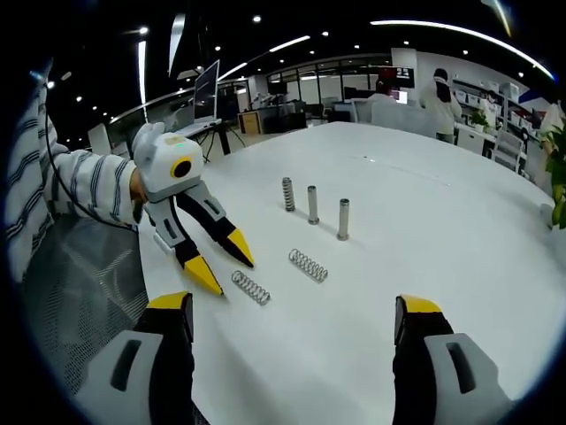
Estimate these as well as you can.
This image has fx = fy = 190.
Query: The point at 352,99 — depth?
Result: about 1.88 m
Query: Depth check: is the point at 342,327 in front of the point at 233,77 from the camera's point of view? Yes or no?
Result: yes
Query: camera to the point at 354,103 longer than camera to the point at 340,76? Yes or no?
Result: no
Query: How far back from the lens is the point at 385,154?
Result: about 0.52 m
Query: Find the distance between the point at 216,336 and the camera.
Result: about 0.15 m
Query: Can you measure the point at 233,77 to the point at 342,327?
Result: about 6.80 m
